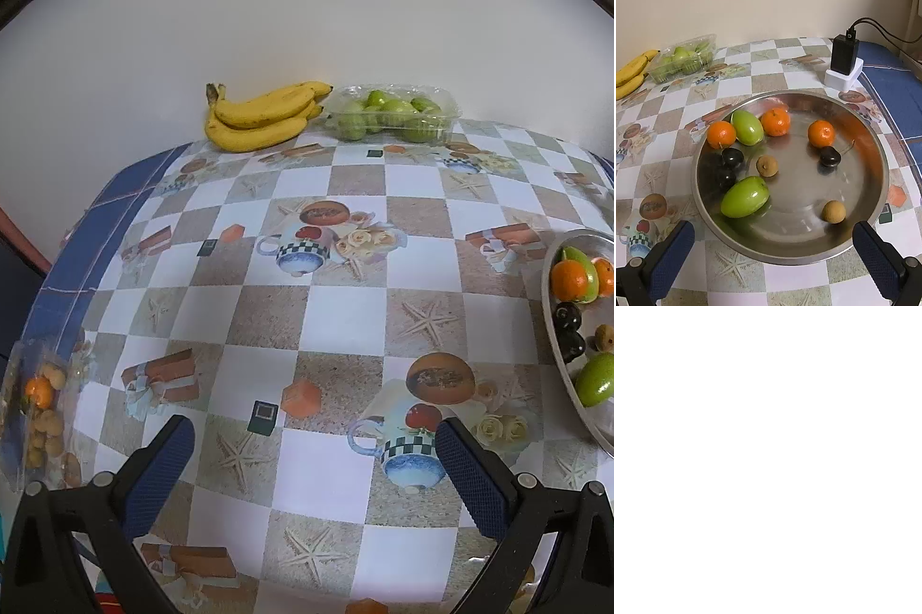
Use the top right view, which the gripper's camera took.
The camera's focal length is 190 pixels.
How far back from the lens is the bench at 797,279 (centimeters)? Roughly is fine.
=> Approximately 17 cm.
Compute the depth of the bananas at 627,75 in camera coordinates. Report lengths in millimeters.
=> Approximately 364 mm.
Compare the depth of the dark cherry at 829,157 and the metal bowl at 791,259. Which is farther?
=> The dark cherry.
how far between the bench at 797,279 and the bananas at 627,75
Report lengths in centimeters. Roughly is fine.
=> Approximately 62 cm.
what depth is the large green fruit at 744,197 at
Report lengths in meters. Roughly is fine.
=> Approximately 0.19 m.
